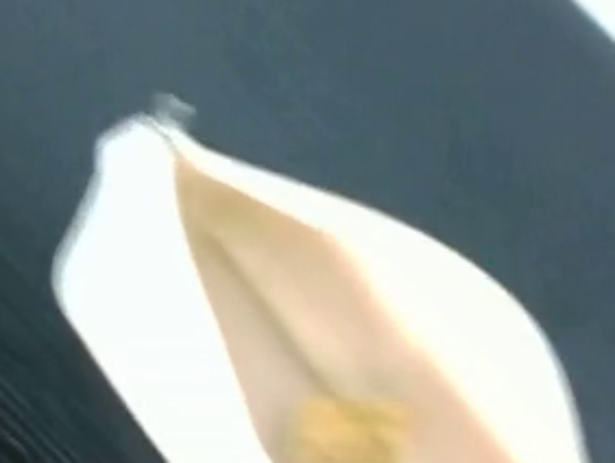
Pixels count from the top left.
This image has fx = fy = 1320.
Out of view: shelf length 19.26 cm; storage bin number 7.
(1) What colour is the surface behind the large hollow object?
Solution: The surface is a dark bluish grey.
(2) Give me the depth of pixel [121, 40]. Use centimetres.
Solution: about 46.7cm
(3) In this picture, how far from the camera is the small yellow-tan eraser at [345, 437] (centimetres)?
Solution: about 43.3cm
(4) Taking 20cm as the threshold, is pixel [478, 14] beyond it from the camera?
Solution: yes
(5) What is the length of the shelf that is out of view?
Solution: The shelf is 19.26 cm long.
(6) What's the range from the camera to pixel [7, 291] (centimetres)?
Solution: about 43.1cm
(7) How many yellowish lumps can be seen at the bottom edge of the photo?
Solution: Just one
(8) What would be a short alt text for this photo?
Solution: Blurry close-up of a pale, hollow object
